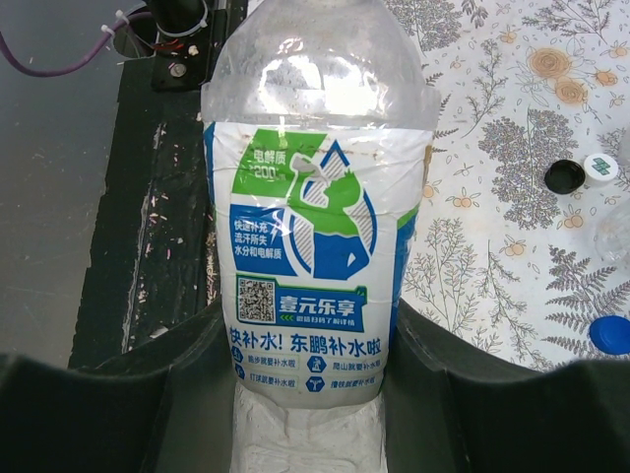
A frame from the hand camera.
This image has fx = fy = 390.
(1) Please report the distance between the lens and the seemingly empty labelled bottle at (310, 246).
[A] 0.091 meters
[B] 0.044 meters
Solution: [A]
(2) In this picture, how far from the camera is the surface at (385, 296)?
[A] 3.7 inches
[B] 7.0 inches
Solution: [A]
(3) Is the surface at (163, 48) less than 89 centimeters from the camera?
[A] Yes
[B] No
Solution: [A]
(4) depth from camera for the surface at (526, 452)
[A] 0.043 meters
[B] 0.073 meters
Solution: [A]
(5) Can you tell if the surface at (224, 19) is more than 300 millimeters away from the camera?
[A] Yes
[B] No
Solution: [A]
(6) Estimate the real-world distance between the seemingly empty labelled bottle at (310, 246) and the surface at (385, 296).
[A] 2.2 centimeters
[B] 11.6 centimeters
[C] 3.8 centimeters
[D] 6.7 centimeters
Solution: [A]
